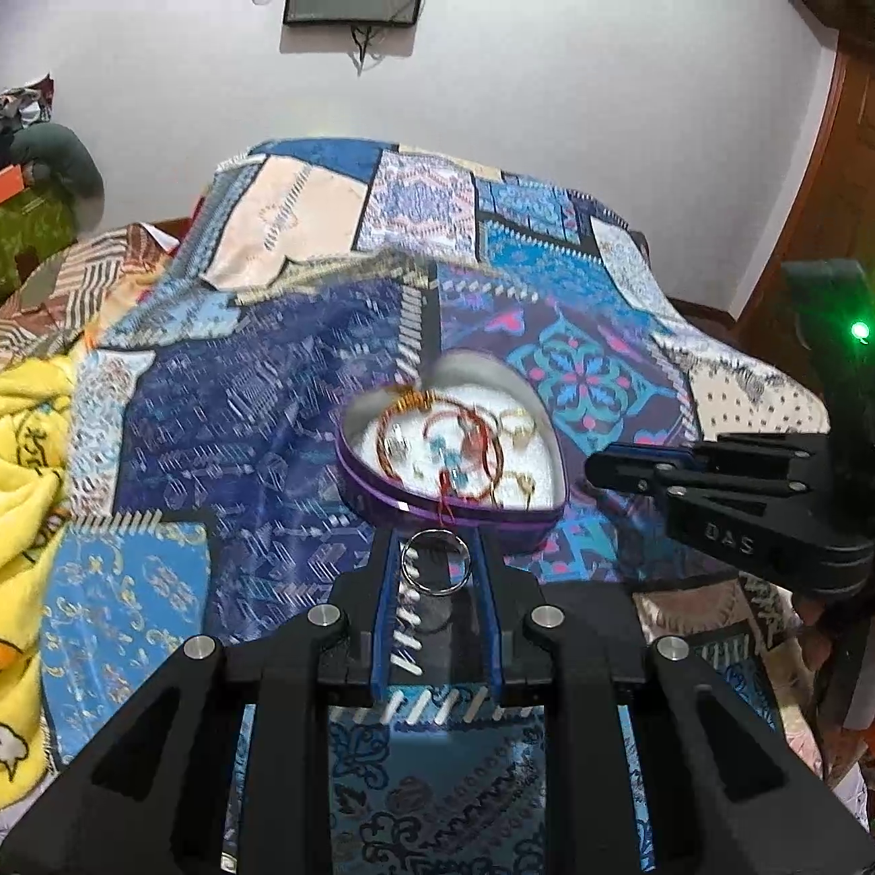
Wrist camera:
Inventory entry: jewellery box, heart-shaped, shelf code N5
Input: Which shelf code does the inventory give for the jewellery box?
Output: The inventory gives shelf code N5.
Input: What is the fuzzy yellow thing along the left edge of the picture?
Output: A yellow patterned blanket
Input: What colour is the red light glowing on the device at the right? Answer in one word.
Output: Green
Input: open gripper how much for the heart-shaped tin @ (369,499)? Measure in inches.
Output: Just about 3.7 inches.
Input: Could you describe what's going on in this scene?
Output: A black gripper holds a thin metal ring above a bed covered with a patchwork-print spread. In front of it is an open heart-shaped container with jewellery inside, and a second black gripper reaches in from the right. Behind the bed is a plain pale wall.
